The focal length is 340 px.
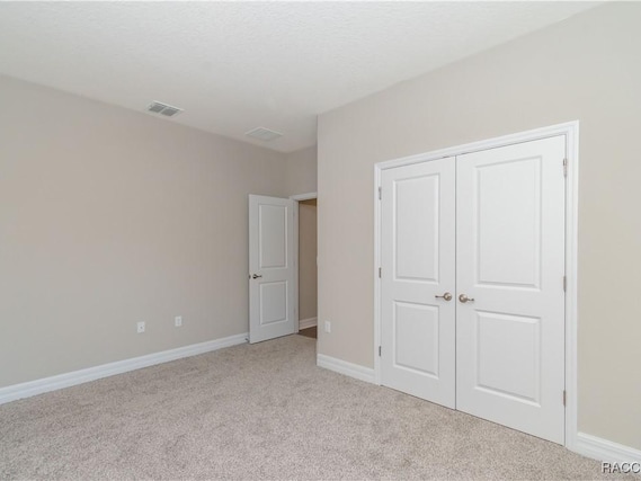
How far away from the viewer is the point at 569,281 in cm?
216

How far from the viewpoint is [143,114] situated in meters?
3.82

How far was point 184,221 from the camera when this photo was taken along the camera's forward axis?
13.7ft

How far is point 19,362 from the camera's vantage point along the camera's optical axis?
3022mm

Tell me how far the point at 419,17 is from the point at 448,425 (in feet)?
9.16

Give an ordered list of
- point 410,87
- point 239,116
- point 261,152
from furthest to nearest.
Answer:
point 261,152
point 239,116
point 410,87

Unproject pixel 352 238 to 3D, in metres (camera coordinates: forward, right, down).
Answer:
(3.47, 0.32, -0.02)

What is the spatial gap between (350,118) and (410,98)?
68 centimetres

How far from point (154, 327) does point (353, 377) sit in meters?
2.29

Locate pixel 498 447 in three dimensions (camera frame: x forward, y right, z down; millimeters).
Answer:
(2178, 1138, 1324)

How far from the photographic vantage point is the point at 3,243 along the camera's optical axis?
2956 mm

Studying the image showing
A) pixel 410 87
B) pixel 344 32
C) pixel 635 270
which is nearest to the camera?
pixel 635 270

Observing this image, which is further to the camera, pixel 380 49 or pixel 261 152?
pixel 261 152

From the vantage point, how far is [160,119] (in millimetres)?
3976

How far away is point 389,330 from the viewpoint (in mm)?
3157

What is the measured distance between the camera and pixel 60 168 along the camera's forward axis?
128 inches

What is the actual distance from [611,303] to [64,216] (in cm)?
439

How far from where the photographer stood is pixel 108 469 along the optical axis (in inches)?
79.1

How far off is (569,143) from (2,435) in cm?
427

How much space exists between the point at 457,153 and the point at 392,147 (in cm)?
63

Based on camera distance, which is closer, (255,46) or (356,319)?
(255,46)

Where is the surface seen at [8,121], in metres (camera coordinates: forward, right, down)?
(2.98, -2.68, -1.03)

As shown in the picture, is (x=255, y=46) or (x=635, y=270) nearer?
(x=635, y=270)
